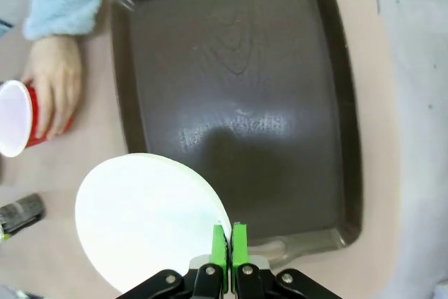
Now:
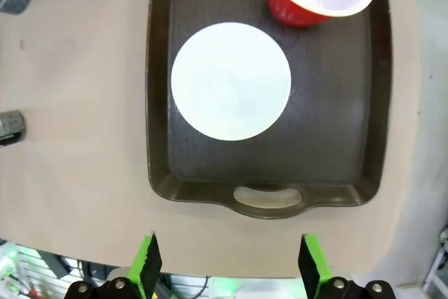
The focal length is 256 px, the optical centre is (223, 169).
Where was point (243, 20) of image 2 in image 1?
[202, 96]
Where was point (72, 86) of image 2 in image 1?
[75, 173]
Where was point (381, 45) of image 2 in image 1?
[345, 86]
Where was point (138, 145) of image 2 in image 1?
hidden
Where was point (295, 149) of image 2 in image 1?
[273, 206]
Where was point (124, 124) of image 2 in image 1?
hidden
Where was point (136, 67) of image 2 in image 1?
[123, 154]
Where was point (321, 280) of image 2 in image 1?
on the gripper
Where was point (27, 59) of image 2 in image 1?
[33, 150]
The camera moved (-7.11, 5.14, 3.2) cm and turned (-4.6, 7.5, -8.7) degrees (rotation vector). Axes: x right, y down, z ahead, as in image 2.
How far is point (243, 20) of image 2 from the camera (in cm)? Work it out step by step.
In image 1: (202, 96)
Lens distortion: too large to triangulate
Depth by eye: about 26.0 cm
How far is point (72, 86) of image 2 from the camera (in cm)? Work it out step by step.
In image 1: (75, 173)
Lens distortion: too large to triangulate
Depth by eye: about 29.1 cm
